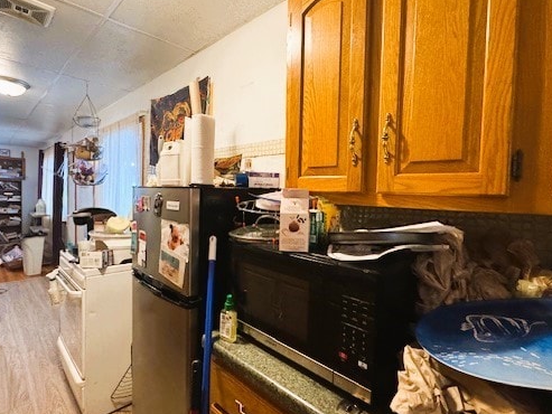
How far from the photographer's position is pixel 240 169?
1.75 meters

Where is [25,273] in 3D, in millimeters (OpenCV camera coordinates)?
(-4136, 1093, 4838)

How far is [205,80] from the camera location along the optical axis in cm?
205

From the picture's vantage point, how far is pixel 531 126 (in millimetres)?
684

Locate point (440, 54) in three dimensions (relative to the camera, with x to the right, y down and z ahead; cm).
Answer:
(41, -38, 79)

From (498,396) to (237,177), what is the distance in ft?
3.66

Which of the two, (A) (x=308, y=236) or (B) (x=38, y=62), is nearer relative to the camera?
(A) (x=308, y=236)

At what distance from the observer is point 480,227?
1020 mm

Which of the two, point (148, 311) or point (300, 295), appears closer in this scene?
point (300, 295)

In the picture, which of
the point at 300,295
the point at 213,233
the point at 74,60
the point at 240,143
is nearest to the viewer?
the point at 300,295

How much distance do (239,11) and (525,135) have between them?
59.2 inches

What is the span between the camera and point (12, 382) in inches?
85.6

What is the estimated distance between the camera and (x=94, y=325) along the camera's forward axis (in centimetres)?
181

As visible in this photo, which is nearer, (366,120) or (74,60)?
(366,120)

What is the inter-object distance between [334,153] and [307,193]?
18cm

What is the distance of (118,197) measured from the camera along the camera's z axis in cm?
324

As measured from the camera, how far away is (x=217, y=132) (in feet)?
6.64

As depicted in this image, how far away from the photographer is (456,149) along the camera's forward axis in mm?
767

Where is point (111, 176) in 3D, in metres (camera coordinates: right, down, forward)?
(-1.88, -0.35, 3.38)

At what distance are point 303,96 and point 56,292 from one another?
225 centimetres

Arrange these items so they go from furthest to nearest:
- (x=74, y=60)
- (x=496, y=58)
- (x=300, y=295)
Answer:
(x=74, y=60), (x=300, y=295), (x=496, y=58)

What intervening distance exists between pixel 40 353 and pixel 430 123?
337 cm

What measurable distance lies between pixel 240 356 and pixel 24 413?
1922mm
